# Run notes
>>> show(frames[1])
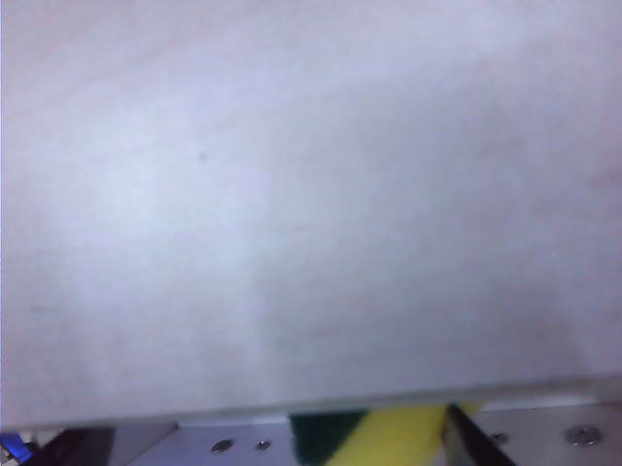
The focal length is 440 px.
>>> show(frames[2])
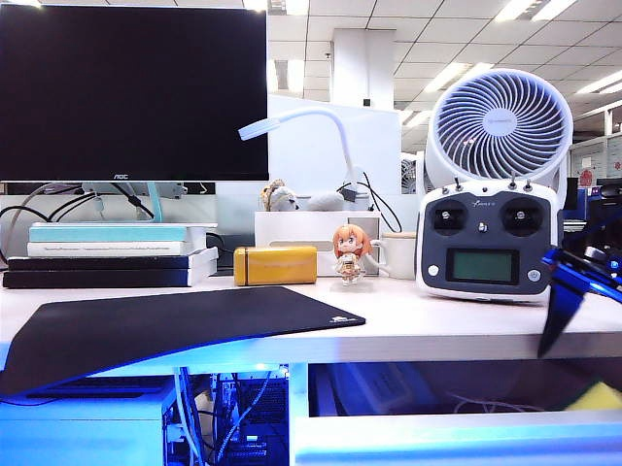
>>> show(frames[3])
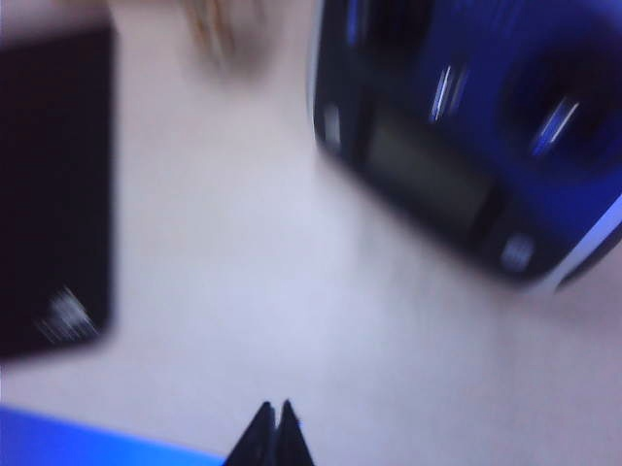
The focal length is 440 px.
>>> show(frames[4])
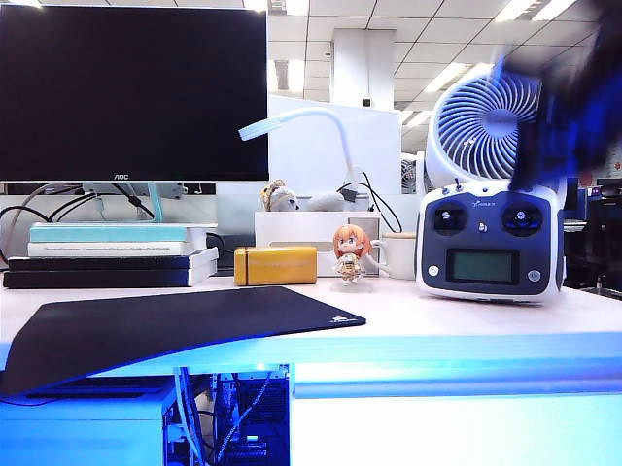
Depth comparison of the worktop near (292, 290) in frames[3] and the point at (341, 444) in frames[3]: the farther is the worktop near (292, 290) in frames[3].
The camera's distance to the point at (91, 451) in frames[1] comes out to 8.2 cm.
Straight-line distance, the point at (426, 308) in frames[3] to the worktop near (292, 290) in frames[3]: 7.7 cm.
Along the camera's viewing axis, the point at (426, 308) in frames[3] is 24.9 cm out.
